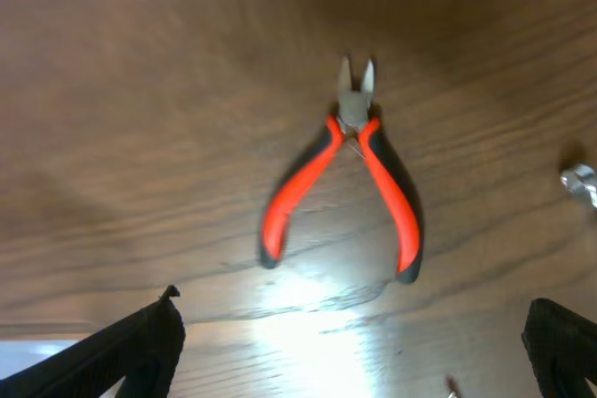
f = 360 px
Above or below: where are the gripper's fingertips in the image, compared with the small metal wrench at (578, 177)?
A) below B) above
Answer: A
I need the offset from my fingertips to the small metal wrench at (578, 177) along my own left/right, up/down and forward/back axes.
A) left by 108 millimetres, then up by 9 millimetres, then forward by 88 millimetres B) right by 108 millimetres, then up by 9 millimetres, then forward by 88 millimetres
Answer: B
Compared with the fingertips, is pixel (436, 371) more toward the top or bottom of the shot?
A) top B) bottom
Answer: B
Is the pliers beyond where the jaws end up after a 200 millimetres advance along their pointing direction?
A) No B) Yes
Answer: A
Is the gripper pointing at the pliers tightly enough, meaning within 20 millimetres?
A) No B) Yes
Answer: A
